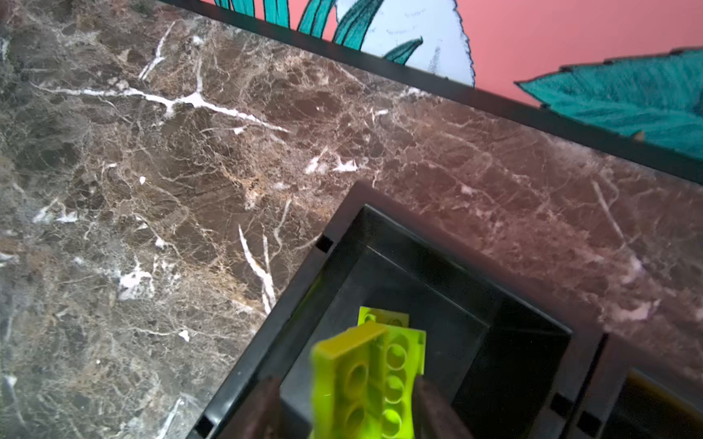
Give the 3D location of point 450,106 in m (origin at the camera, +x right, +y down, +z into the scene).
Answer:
(0.083, -0.089, 0.237)

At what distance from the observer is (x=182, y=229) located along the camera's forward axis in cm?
22.2

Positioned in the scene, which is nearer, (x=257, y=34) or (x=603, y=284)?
(x=603, y=284)

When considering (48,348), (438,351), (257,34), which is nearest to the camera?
(438,351)

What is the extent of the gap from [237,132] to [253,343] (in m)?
0.187

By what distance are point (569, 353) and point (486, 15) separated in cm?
22.1

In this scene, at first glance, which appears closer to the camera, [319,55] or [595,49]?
[595,49]

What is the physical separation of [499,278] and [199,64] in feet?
1.022

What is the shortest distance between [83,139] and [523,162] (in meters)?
0.394

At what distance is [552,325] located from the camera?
0.371ft

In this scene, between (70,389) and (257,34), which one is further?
(257,34)

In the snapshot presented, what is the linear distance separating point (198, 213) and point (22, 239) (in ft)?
0.542

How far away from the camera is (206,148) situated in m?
0.243

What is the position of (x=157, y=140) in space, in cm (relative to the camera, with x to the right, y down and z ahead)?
(-18.0, -6.8, 25.0)

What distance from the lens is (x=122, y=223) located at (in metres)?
0.228

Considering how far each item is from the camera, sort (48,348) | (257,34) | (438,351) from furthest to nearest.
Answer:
(257,34) → (48,348) → (438,351)

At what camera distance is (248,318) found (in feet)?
0.648

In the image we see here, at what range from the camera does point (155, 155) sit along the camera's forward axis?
9.65 inches

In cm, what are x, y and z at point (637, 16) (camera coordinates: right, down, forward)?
(17.6, -11.7, 18.0)

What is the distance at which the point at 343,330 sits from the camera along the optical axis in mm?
185

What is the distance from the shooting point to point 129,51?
28.4 centimetres

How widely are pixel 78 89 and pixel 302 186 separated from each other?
26.3 centimetres

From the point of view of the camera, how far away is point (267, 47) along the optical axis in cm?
27.0
